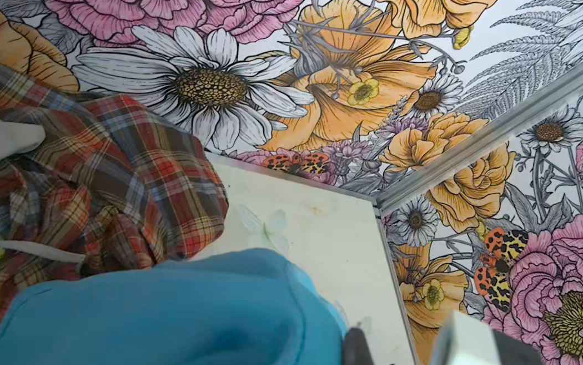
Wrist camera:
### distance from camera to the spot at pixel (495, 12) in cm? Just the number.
52.2

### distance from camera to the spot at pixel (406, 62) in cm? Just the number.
59.4

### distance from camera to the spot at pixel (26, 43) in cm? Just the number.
49.7

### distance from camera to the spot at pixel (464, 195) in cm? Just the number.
83.1

